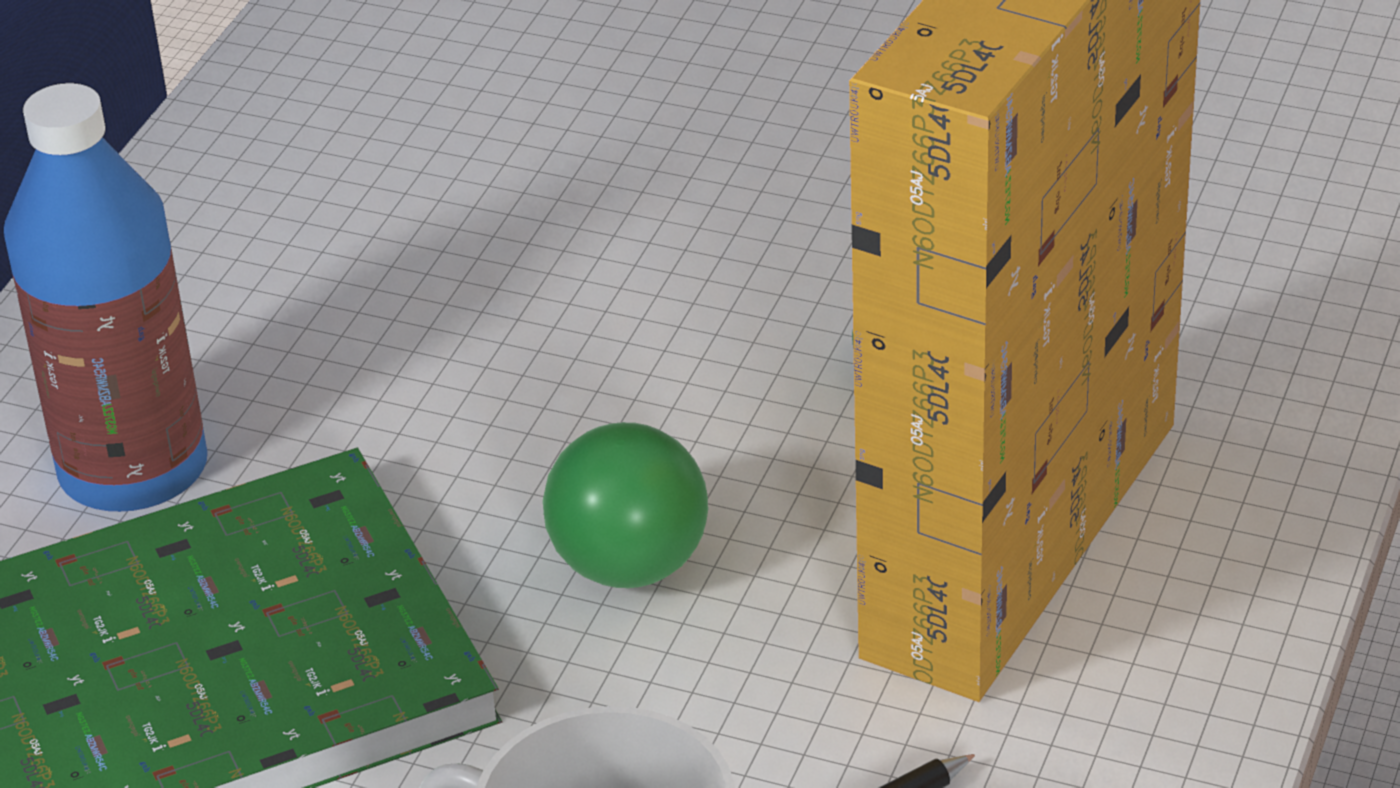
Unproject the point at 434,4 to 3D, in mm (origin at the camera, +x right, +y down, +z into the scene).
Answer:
(-134, -197, 1716)

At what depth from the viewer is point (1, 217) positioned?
1.918m

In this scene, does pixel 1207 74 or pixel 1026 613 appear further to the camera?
pixel 1207 74

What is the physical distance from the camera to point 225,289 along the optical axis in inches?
60.77

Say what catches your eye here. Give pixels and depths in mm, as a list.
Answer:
- bottle (102,313): 1362 mm
- ball (625,505): 1336 mm

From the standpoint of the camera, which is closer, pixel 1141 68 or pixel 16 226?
pixel 1141 68

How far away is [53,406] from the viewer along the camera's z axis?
55.25 inches

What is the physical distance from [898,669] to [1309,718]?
16.0 centimetres

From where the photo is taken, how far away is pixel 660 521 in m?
1.340

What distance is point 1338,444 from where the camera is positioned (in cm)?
143.0

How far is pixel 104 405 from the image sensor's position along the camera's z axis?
4.567 ft

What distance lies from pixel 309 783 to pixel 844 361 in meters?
0.325

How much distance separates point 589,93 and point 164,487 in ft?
1.103

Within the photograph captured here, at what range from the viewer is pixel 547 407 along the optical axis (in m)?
1.470

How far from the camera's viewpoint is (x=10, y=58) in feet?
6.206

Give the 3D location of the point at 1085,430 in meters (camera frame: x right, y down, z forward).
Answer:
(0.152, 0.014, 1.338)

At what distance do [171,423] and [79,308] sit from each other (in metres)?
0.077

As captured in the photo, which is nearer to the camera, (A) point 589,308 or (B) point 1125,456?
(B) point 1125,456
